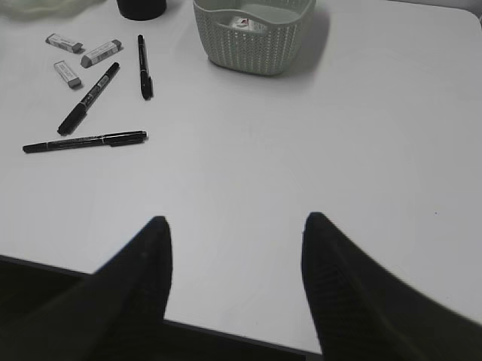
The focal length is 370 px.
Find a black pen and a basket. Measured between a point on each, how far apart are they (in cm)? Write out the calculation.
Black pen: at (74, 118), depth: about 45.1 cm
Basket: at (253, 37), depth: about 45.9 cm
Gap across the image: about 24.0 cm
Depth gap = 45.9 - 45.1 = 0.8 cm
Straight-line distance = sqrt(gap across the image^2 + depth gap^2) = sqrt(24.0^2 + 0.8^2) = 24.0 cm
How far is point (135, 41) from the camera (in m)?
0.559
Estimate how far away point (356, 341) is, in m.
0.077
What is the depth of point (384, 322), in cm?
6.6
